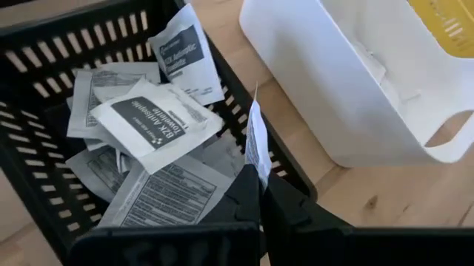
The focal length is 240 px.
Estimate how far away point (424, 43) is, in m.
0.22
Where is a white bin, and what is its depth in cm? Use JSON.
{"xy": [375, 85], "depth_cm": 13.6}
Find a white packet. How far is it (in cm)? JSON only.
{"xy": [180, 45], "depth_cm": 14.6}
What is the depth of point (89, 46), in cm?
13.7
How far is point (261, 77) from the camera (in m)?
0.21
